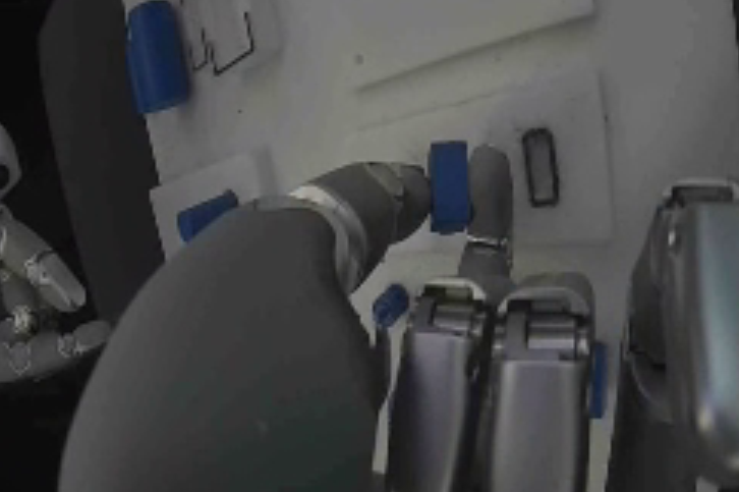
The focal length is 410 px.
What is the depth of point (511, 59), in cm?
15.2
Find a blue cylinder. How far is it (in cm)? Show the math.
Position in the image: (154, 38)
Endpoints: (144, 5), (165, 107)
Size in the image = √((165 − 144)² + (107 − 5)²) = 104 px
Real size ≈ 5.9 cm
Distance from the camera = focal length × real size / size in the image = 410 × 5.9 / 104 = 23.3 cm
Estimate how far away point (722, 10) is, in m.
0.104
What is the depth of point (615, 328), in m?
0.153
